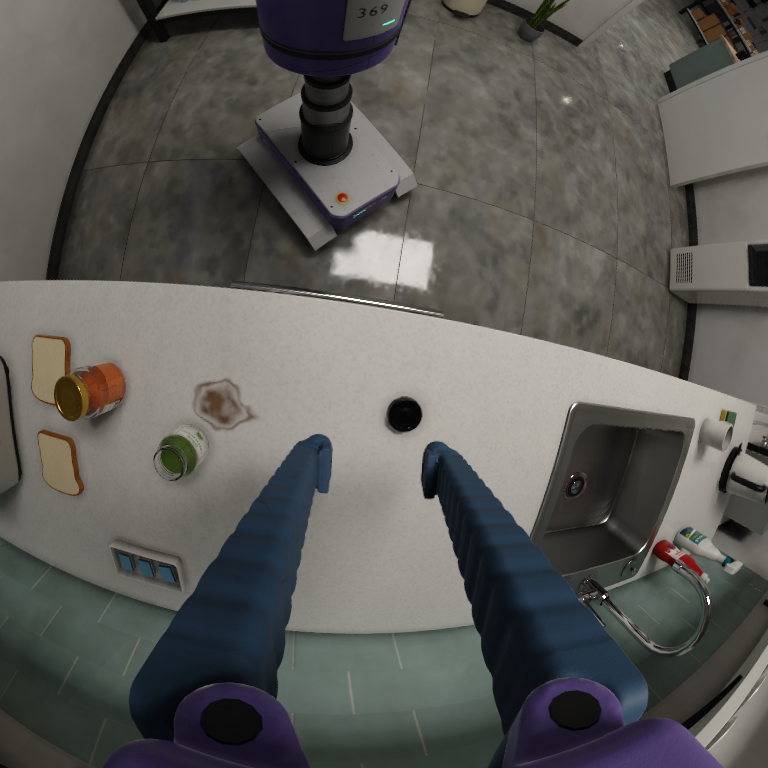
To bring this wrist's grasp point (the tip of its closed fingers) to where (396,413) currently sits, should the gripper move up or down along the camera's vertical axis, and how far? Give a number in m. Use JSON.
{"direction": "up", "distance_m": 0.032}

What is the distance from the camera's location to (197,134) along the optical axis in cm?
105.1

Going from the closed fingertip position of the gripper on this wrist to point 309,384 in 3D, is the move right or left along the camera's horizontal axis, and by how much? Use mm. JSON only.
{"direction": "left", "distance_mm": 95}

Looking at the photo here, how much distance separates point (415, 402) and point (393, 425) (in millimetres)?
44

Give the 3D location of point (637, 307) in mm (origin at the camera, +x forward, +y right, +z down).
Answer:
(1579, 1533, -463)

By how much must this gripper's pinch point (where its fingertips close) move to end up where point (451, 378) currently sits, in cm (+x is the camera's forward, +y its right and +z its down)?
(18.5, 10.4, -8.1)

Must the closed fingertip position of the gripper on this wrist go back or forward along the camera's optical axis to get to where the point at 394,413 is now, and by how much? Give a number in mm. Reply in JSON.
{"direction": "forward", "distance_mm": 168}

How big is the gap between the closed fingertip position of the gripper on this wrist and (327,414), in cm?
18.2

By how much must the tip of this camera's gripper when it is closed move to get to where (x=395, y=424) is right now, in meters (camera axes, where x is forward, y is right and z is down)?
(0.171, 0.022, -0.017)

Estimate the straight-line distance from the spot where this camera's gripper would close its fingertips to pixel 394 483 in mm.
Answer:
216

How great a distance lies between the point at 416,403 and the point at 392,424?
0.146 ft

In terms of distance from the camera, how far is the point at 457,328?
1.534ft

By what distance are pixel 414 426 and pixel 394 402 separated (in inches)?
1.79

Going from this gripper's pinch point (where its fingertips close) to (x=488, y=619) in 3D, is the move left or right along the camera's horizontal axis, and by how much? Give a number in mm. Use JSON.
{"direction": "right", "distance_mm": 38}

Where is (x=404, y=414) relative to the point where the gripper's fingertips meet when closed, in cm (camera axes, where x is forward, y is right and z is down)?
(17.0, 3.5, -3.1)

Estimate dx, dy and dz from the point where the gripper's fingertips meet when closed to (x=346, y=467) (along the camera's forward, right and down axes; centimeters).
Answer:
(18.3, -4.9, 4.9)

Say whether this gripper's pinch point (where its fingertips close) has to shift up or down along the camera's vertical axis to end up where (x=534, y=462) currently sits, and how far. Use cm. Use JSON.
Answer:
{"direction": "down", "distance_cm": 6.4}

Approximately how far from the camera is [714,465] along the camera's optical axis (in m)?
0.702

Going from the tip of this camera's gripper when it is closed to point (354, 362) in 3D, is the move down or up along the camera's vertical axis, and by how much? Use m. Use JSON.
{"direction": "up", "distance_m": 0.103}

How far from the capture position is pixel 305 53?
0.389 m
